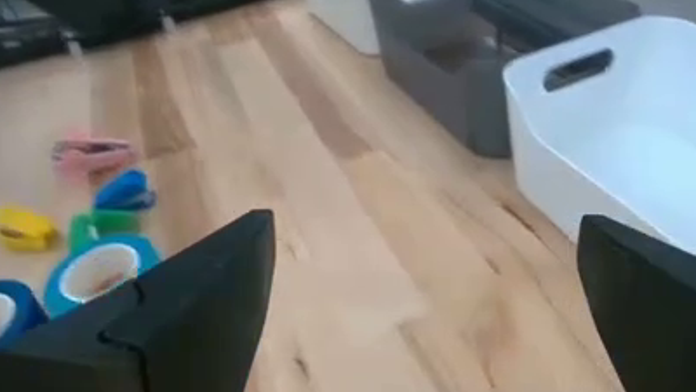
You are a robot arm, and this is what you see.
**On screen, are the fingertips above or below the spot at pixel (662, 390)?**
The fingertips appear above the spot at pixel (662, 390) in the picture.

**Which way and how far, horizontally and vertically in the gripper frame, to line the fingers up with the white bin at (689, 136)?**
Aligning the claw with the white bin at (689, 136) in the gripper frame takes 20.1 cm to the right and 7.7 cm down.

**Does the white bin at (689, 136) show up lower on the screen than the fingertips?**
No.

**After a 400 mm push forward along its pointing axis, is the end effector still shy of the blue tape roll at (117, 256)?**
no

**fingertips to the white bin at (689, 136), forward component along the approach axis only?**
26.2 cm along the approach axis.

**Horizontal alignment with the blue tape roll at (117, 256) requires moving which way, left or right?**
Hmm, left.

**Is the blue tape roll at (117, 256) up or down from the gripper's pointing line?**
To aim directly at the blue tape roll at (117, 256), the end effector must shift, in its own frame, down.

